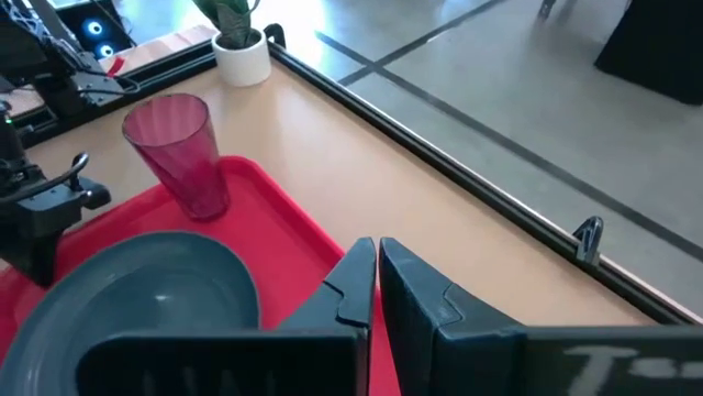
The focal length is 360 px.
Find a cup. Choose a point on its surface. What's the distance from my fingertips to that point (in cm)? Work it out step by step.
Where the fingertips would meet: pixel (387, 260), depth: about 10.9 cm
Cup: pixel (167, 127), depth: about 41.3 cm
Forward = object depth - fingertip depth = 41.3 - 10.9 = 30.4 cm
Right of the fingertips: about -22.4 cm
Down from the fingertips: about -10.2 cm
Straight-line distance = sqrt(forward^2 + right^2 + down^2) = sqrt(30.4^2 + (-22.4)^2 + (-10.2)^2) = 39.1 cm
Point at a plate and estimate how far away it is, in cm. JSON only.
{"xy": [167, 282], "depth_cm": 40.8}
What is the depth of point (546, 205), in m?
1.542
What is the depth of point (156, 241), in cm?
41.7
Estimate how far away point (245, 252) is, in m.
0.459
